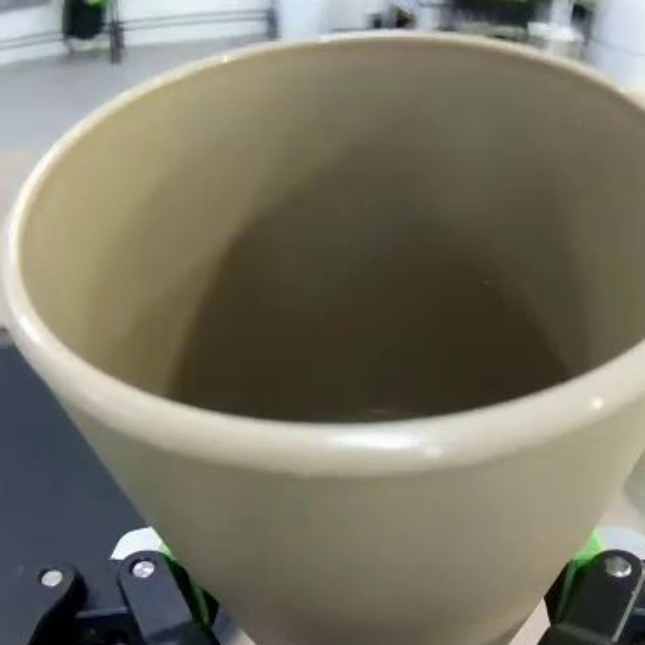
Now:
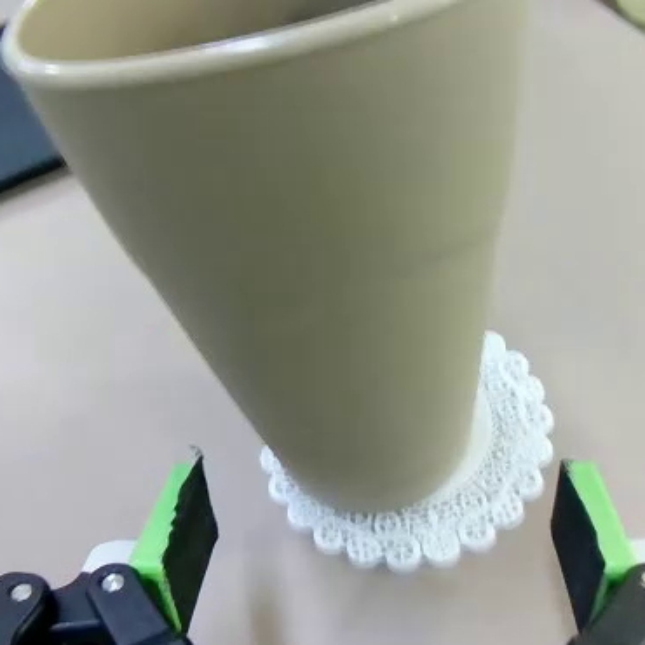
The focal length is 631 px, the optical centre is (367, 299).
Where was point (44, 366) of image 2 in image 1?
out of view
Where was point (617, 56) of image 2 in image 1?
out of view
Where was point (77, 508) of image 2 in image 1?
out of view
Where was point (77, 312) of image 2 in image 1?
out of view
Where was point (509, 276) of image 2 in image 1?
out of view
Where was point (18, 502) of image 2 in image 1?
out of view
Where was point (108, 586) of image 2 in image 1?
on the gripper
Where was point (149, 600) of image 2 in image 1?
on the gripper
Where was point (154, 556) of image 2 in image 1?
on the gripper
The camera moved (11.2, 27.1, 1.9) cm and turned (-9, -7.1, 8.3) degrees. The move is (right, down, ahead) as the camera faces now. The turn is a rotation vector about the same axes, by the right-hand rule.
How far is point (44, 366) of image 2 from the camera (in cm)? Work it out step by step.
Same point in image 1: out of view, so can't triangulate
Depth ≈ 24.6 cm
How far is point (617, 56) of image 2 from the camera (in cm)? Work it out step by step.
Same point in image 1: out of view, so can't triangulate
Depth ≈ 34.9 cm
